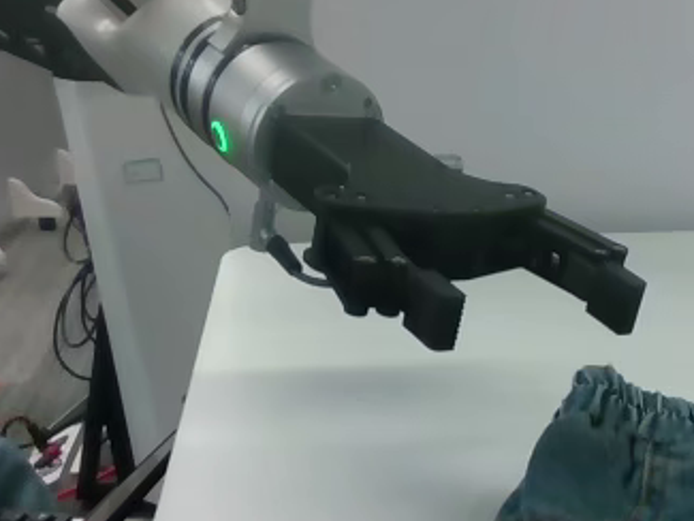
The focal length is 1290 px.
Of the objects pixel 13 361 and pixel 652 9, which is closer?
pixel 652 9

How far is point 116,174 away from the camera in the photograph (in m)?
1.500

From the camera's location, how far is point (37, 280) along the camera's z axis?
9.299 ft

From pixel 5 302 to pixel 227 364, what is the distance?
2135mm

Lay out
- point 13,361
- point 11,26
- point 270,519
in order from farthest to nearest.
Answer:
point 13,361 → point 11,26 → point 270,519

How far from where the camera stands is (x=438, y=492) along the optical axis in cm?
52.4

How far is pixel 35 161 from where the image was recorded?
312.6 centimetres

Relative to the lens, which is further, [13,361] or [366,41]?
[13,361]

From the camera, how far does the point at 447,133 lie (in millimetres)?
848

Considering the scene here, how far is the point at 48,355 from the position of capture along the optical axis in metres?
2.427

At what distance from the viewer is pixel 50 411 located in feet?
7.174

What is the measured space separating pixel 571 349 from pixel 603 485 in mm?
180

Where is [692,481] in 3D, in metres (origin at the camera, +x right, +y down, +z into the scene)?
(0.133, 0.085, 0.488)

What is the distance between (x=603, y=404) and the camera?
0.521 meters

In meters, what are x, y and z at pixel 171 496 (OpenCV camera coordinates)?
(-0.071, 0.097, 0.540)

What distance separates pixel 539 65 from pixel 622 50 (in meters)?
0.054

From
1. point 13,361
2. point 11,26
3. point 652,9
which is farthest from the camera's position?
point 13,361

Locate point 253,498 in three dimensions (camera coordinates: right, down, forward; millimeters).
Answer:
(-38, 97, 531)

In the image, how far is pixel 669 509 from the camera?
0.472 meters

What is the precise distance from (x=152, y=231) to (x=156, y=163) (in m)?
0.084

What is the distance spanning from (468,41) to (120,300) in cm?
83.5

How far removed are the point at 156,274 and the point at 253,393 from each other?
940 mm
